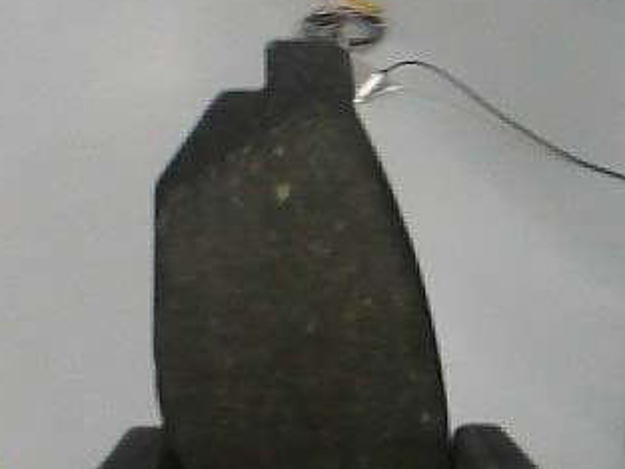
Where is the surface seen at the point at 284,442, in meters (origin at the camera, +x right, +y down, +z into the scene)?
(-0.003, 0.025, 0.117)

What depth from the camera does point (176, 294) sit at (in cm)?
12.2

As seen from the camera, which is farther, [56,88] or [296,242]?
[56,88]

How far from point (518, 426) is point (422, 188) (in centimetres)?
55.4

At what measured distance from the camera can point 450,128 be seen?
6.432 ft

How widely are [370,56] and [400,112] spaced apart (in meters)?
0.222

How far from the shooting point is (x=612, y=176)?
1.861 m

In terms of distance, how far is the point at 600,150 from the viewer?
193.0cm

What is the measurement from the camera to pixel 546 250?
169.2cm

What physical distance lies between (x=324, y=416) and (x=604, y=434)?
53.72 inches

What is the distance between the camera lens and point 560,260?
1.671m

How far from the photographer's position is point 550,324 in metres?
1.555

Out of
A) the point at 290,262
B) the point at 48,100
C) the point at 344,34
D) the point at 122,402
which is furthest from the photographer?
the point at 344,34

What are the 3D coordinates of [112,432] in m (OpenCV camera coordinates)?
(-0.275, 0.272, 1.350)

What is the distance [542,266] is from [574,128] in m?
0.441

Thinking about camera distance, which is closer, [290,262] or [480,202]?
[290,262]

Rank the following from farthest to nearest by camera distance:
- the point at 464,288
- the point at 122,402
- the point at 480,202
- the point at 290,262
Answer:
1. the point at 480,202
2. the point at 464,288
3. the point at 122,402
4. the point at 290,262

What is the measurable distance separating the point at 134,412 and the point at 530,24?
1.404 metres

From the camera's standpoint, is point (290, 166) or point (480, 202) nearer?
point (290, 166)

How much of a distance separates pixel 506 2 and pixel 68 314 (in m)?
1.388

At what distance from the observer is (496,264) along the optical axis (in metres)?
1.658

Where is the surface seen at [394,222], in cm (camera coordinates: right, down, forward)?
(1.1, -0.2, 13.1)

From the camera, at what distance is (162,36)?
218.0 centimetres
